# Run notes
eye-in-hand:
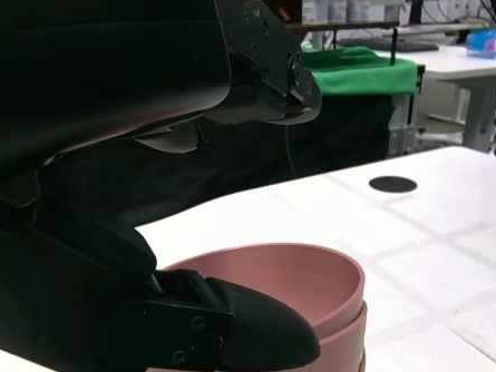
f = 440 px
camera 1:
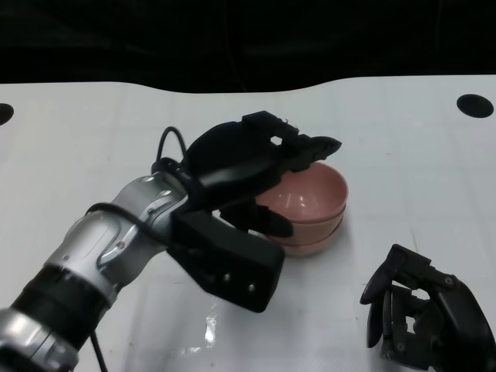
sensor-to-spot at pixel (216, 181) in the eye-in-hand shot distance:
88.6 cm.
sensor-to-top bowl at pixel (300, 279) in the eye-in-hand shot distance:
26.0 cm.
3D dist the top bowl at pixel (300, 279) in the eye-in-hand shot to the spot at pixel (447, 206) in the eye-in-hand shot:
32.9 cm.
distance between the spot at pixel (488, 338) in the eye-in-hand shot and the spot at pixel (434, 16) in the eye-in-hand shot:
332.6 cm.
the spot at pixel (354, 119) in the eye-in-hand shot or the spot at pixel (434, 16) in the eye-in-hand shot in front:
The spot at pixel (354, 119) in the eye-in-hand shot.
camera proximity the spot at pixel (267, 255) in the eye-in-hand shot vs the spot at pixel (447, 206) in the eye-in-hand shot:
The spot at pixel (267, 255) in the eye-in-hand shot.
